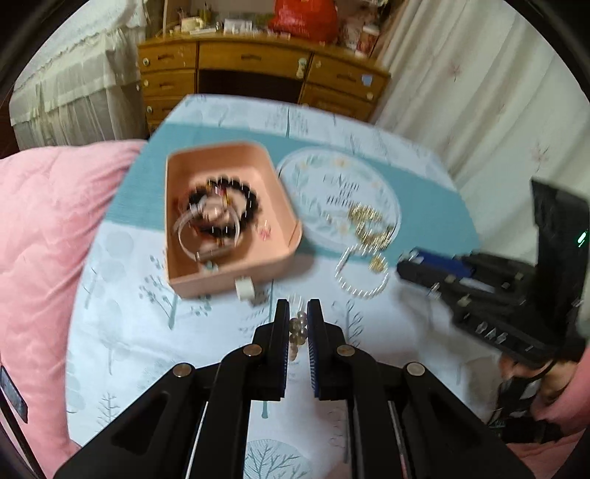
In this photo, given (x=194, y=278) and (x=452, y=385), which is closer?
(x=194, y=278)

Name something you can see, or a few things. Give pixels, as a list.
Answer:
- pale beaded strand (298, 329)

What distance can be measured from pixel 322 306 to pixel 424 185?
349 millimetres

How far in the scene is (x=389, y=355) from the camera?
22.6 cm

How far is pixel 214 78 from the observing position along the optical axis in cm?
77.7

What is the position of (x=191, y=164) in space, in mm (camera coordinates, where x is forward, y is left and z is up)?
(268, 137, 115)

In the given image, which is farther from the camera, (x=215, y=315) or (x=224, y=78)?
(x=224, y=78)

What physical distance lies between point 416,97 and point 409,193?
0.475 m

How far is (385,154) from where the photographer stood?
16.36 inches

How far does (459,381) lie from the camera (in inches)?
8.67

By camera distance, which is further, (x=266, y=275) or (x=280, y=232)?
(x=280, y=232)

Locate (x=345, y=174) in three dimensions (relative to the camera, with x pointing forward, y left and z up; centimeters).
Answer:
(35.2, -8.5, 12.4)

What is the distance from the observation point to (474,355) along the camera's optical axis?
0.803ft

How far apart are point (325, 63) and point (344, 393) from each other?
1.048 metres

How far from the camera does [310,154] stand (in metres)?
0.355

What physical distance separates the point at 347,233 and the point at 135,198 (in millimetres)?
294

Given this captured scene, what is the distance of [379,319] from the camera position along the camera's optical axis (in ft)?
0.804

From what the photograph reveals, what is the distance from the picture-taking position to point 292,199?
0.299 m
